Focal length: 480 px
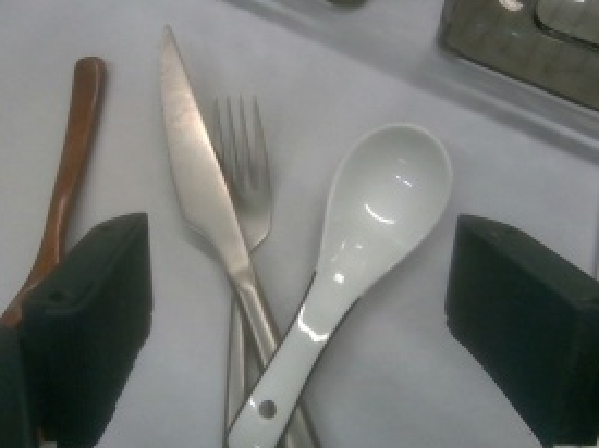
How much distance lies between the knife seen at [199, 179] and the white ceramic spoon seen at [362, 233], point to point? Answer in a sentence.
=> The distance is about 6.8cm.
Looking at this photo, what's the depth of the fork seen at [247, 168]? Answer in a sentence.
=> It's about 20.4cm away.
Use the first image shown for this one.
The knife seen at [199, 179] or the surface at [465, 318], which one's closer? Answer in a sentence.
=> The surface at [465, 318] is the nearer one.
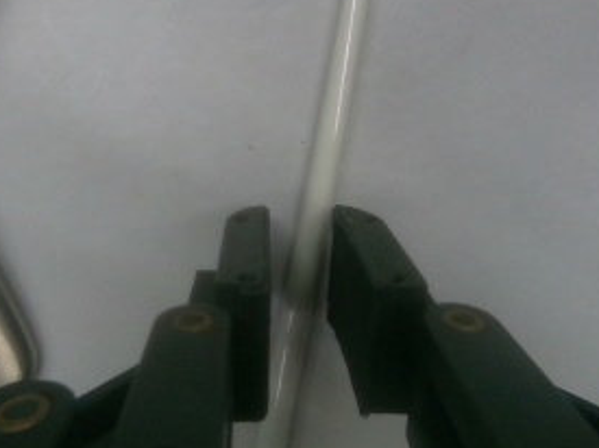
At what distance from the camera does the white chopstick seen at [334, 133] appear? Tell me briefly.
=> About 11.0cm.
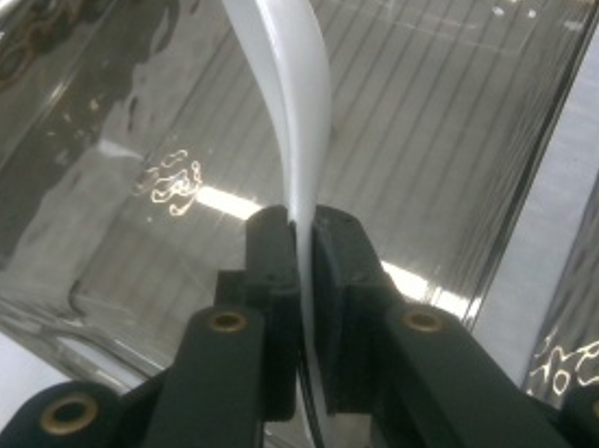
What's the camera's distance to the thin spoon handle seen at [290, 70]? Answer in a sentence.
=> The camera is 9.3cm from the thin spoon handle seen at [290, 70].
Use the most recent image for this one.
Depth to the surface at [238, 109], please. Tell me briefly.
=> Around 23.3cm.
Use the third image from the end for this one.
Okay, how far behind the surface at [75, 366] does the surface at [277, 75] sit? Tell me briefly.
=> 15.8cm more distance.
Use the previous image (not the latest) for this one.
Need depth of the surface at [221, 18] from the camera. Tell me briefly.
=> About 10.3cm from the camera.
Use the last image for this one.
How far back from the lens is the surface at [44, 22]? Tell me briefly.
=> Maybe 18.1cm.
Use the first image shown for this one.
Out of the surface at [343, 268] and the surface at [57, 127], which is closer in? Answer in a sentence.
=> Pretty sure it's the surface at [343, 268].
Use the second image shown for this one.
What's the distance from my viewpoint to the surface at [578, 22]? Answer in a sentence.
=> The depth is 11.0cm.
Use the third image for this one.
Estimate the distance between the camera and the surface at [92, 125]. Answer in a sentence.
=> The camera is 18.2cm from the surface at [92, 125].
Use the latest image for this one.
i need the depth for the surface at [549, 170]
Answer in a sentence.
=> It's 21.4cm away.
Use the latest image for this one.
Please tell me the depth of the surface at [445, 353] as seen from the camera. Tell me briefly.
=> Estimated at 6.5cm.
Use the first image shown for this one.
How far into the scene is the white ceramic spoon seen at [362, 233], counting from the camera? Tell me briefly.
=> 18.0cm, roughly.
